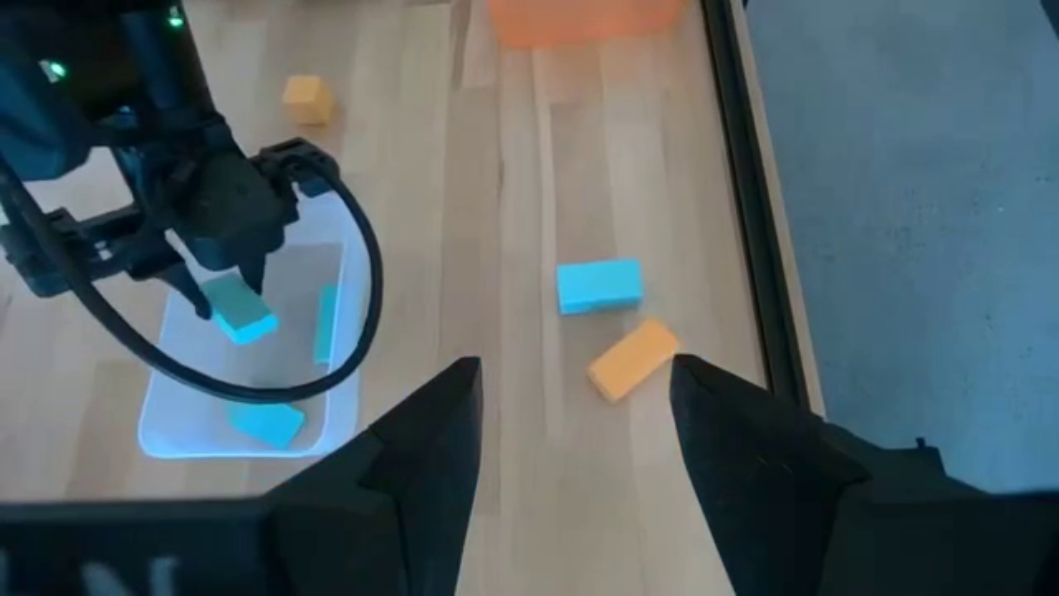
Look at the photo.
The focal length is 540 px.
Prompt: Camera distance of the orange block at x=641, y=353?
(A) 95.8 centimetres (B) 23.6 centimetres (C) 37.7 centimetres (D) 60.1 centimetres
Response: (C) 37.7 centimetres

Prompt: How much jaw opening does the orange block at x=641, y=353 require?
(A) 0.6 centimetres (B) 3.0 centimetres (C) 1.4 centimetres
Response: (B) 3.0 centimetres

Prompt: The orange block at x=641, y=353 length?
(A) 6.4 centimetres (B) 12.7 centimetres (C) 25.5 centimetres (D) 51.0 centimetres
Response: (A) 6.4 centimetres

